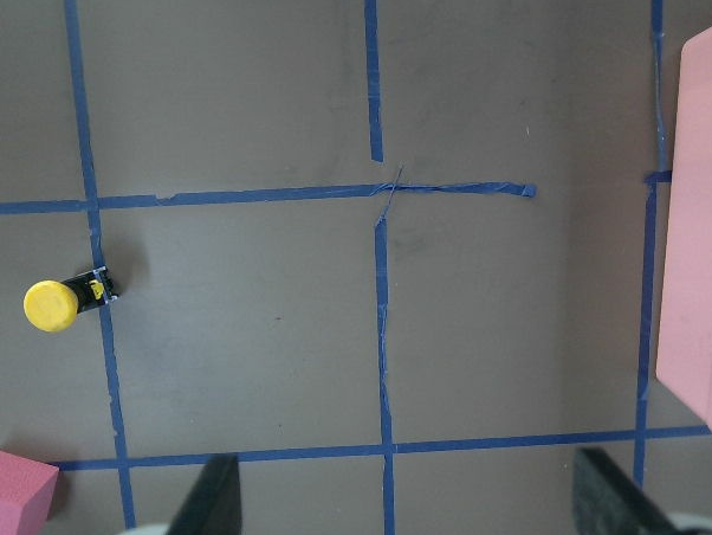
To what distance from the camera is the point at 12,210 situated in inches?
18.36

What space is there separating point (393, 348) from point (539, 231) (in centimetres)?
16.4

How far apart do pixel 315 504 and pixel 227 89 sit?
14.86 inches

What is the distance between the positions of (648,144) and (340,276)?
28.8cm

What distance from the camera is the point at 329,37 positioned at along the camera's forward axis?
1.477 feet

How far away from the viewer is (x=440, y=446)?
0.504 metres

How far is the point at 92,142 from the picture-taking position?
1.507 feet

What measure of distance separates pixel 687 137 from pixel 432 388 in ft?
0.988

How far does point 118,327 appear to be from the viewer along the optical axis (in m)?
0.483

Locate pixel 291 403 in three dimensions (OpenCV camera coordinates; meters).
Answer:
(-0.058, 0.122, 0.495)

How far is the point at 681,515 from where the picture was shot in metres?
0.518

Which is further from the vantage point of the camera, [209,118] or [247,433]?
[247,433]

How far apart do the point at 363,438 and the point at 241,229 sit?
218 mm

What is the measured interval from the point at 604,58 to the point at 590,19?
34mm

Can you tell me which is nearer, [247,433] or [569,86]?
[569,86]

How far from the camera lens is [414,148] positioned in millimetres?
465

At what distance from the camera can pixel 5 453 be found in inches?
19.64

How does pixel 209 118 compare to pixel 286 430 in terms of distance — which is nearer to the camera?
pixel 209 118

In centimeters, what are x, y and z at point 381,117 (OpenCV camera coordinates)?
(2.1, -12.6, 46.1)

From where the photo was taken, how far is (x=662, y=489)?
1.685 feet

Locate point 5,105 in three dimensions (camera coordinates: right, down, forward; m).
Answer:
(-0.290, -0.134, 0.454)
